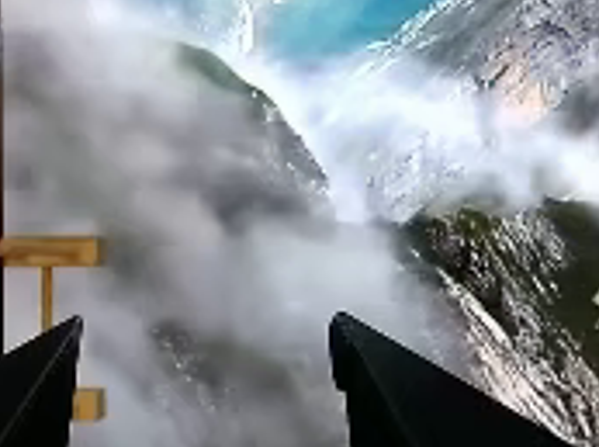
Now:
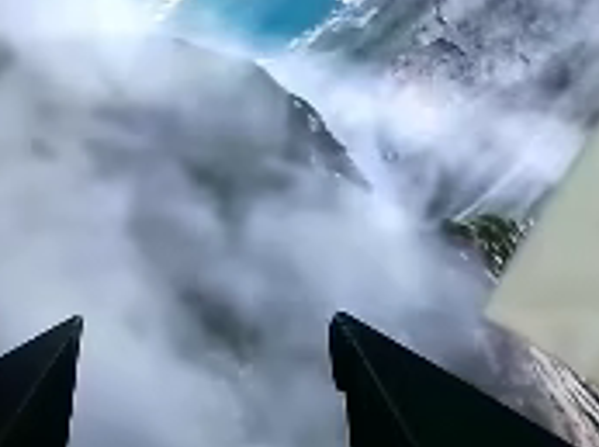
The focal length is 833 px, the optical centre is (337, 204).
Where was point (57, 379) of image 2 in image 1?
on the gripper
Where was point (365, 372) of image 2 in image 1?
on the gripper
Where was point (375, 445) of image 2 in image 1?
on the gripper
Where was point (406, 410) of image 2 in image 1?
on the gripper
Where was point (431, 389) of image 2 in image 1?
on the gripper
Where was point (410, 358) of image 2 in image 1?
on the gripper
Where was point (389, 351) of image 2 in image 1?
on the gripper
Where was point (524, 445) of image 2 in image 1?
on the gripper
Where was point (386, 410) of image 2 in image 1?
on the gripper
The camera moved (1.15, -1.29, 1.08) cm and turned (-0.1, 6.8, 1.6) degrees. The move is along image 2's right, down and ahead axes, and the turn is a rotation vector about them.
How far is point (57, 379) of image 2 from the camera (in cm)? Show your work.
In image 1: it moves with the camera, so can't triangulate
Estimated depth ≈ 14.1 cm
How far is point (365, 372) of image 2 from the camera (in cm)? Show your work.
In image 1: it moves with the camera, so can't triangulate
Estimated depth ≈ 13.8 cm
